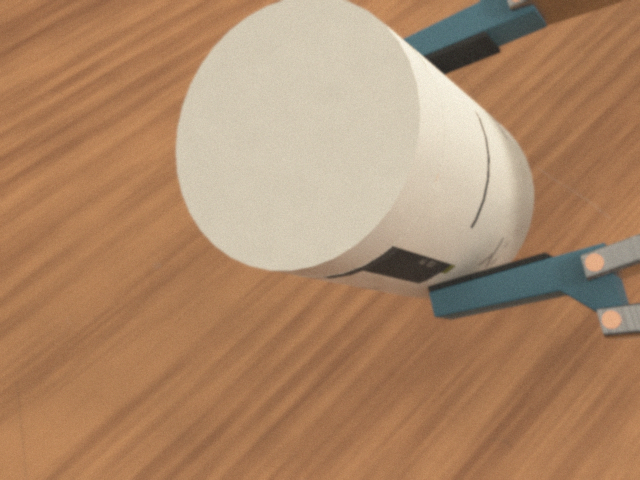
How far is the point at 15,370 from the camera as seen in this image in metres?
0.407

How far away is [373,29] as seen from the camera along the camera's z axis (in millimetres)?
190

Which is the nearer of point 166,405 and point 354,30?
point 354,30

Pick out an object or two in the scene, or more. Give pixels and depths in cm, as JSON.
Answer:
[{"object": "bottle", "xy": [346, 155], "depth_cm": 18.9}]

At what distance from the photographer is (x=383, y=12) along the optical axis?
0.571 meters

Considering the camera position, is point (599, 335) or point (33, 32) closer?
point (599, 335)

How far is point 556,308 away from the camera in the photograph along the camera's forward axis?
0.433 m

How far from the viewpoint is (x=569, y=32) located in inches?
22.12

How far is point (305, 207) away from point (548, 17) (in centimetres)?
10.5

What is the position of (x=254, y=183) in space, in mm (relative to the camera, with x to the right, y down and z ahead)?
(-15, -13, 200)

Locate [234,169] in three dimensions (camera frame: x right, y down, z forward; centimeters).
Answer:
(-2.0, -1.7, 20.3)

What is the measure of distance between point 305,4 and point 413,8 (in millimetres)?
393

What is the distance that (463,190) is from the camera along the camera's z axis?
0.691 feet

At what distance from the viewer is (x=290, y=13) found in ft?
0.660

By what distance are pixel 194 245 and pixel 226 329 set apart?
5.5 centimetres

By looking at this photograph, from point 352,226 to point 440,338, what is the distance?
24.6 centimetres

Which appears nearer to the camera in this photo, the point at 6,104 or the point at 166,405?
the point at 166,405

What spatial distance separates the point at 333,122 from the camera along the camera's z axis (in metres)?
0.192
